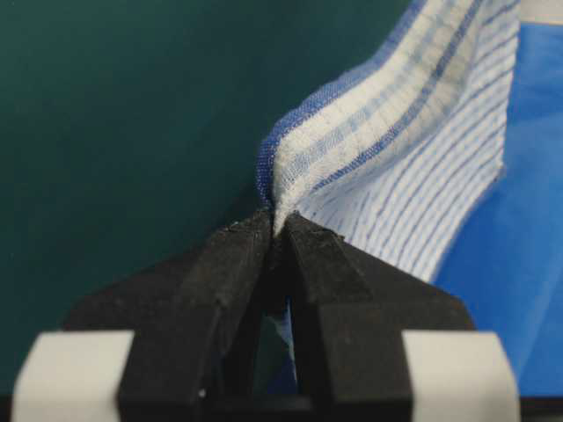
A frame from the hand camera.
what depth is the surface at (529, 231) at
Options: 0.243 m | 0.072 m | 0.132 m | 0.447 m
0.447 m
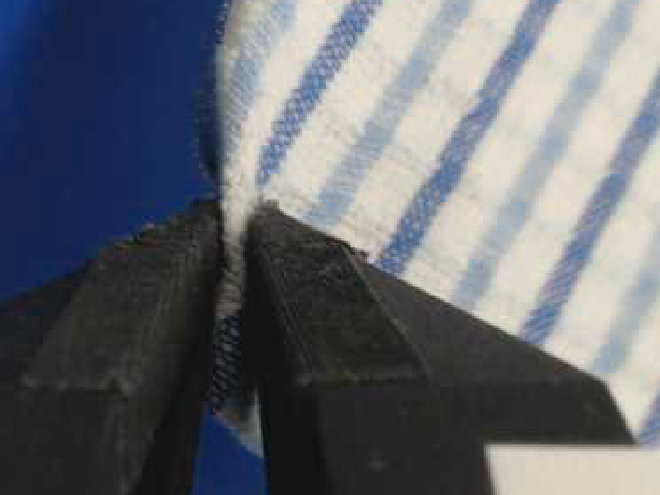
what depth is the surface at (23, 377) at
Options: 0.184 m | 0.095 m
0.095 m
